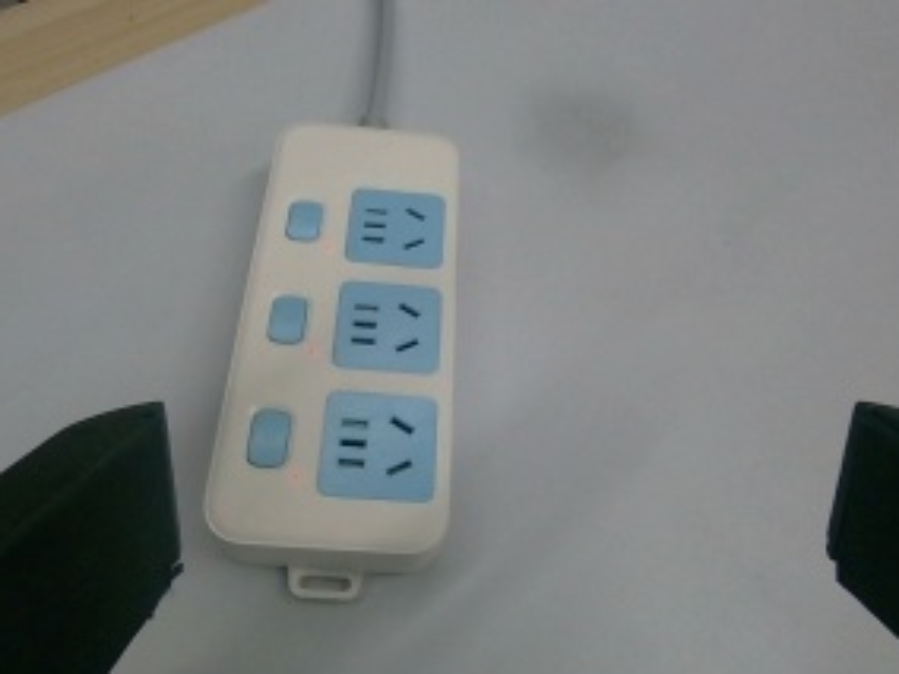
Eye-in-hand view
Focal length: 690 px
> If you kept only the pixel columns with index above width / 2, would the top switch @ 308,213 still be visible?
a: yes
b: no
b
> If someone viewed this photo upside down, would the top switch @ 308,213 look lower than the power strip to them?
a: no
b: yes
b
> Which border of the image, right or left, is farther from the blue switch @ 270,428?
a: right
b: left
a
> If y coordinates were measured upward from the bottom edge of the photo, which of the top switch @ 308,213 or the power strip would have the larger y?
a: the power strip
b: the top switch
b
